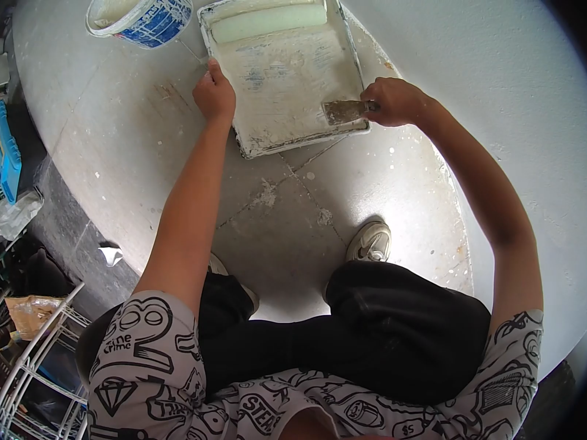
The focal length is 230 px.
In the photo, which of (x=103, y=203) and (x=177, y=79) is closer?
(x=177, y=79)

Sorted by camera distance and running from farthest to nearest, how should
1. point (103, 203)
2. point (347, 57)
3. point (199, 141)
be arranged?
point (103, 203) > point (347, 57) > point (199, 141)

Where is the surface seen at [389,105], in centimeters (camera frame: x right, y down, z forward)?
(15.8, -18.1, 30.4)

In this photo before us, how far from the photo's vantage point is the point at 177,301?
0.639 ft

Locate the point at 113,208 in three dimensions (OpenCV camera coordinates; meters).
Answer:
(-0.536, -0.036, 0.517)

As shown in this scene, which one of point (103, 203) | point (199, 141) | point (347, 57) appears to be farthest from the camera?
point (103, 203)

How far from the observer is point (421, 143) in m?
0.482

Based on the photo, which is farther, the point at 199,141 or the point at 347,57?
the point at 347,57

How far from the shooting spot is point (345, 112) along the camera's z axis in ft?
1.340

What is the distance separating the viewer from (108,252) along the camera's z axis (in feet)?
1.894

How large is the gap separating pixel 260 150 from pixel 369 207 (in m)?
0.298

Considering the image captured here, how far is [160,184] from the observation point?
1.640 ft

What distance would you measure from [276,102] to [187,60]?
0.241 meters

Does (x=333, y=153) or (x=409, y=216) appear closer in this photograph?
(x=333, y=153)

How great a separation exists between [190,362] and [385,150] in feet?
1.778

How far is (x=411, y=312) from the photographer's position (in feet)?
0.664

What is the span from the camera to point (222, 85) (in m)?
0.337

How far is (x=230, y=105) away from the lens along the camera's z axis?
35.4 cm

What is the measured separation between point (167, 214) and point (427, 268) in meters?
0.740

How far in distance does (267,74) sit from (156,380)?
0.511 metres

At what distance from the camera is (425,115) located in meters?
0.261

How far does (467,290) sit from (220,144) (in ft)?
3.442

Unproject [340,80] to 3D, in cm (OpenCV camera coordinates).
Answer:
(10.6, -29.1, 40.0)
